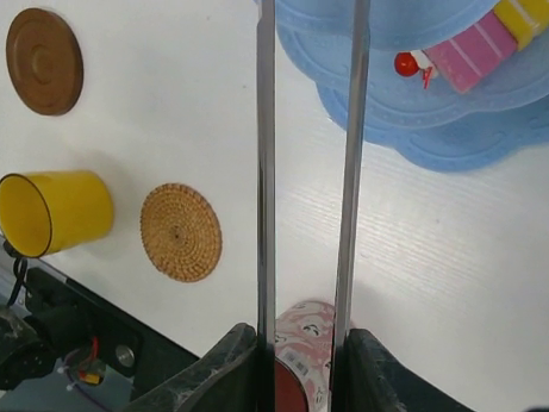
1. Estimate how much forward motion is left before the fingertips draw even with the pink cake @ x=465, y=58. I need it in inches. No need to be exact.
Roughly 6 inches
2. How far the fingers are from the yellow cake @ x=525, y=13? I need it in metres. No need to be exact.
Roughly 0.18 metres
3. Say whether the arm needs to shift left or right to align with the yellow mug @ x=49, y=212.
Left
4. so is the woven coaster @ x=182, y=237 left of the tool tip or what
Yes
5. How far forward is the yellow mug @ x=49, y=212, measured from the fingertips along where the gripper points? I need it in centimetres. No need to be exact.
Roughly 26 centimetres
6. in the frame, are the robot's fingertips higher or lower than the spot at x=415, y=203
Lower
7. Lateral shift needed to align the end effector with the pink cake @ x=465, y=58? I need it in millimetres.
Right: 78 millimetres
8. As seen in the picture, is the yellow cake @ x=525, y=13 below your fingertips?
No
